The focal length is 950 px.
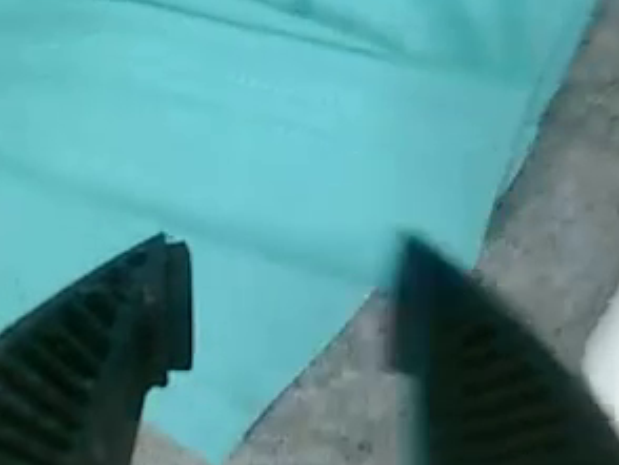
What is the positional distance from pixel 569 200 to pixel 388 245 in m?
0.04

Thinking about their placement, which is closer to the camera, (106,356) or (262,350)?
(106,356)

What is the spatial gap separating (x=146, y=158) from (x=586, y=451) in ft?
0.41

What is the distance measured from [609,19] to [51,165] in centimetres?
11.6

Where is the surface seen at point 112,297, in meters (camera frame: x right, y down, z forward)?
(-0.024, 0.008, 0.116)

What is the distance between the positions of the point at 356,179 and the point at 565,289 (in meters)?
0.06

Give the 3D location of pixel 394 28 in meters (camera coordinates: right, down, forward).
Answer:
(0.017, -0.040, 0.187)

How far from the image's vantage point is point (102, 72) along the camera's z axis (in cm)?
18.9

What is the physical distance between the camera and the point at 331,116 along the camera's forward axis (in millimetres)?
195

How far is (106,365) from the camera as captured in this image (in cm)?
10.5

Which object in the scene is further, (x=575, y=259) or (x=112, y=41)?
(x=575, y=259)

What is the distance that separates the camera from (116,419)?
105mm

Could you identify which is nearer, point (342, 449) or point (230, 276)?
point (230, 276)

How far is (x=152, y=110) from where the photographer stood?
0.634 ft

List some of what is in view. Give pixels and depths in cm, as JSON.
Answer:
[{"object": "teal sleeve", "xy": [220, 171], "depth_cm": 20.1}]

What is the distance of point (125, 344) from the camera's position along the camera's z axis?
4.27 inches

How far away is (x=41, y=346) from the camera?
10.6 cm

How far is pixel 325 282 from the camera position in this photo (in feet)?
0.71
